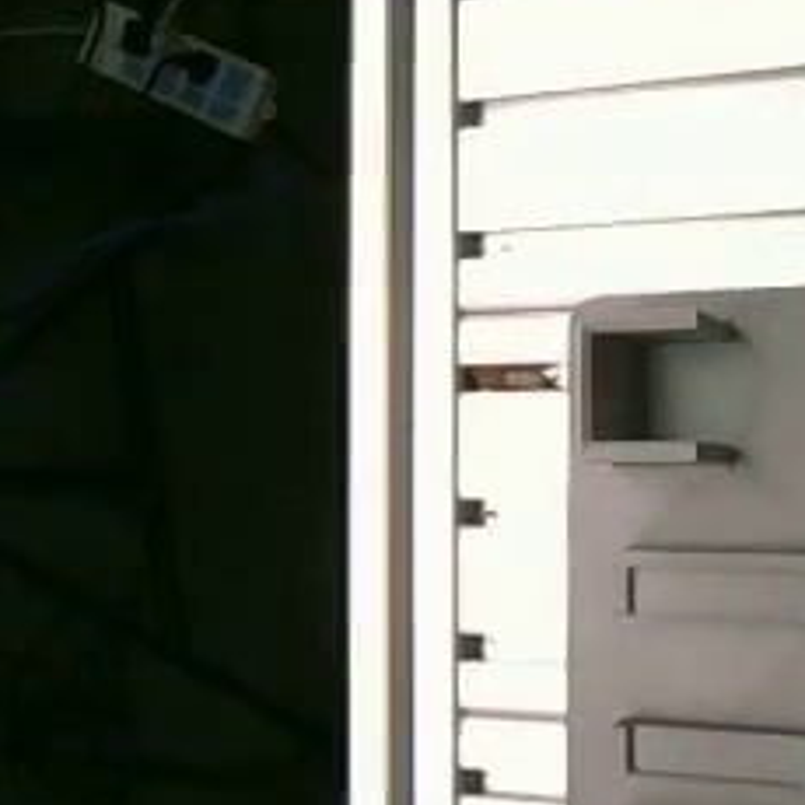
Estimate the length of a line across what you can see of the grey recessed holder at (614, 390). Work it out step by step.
True size ≈ 3.8 cm
Edges: (656, 306), (656, 467)
Apparent size = 467 − 306 = 161 px
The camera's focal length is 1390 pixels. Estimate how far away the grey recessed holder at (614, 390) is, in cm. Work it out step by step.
Depth = focal length × true size ÷ apparent size = 1390 × 3.8 ÷ 161 = 32.8 cm
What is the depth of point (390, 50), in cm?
38.0
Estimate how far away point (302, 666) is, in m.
1.242
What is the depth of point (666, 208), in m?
0.360
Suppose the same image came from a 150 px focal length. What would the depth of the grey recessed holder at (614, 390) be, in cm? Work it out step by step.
Depth = focal length × true size ÷ apparent size = 150 × 3.8 ÷ 161 = 3.5 cm
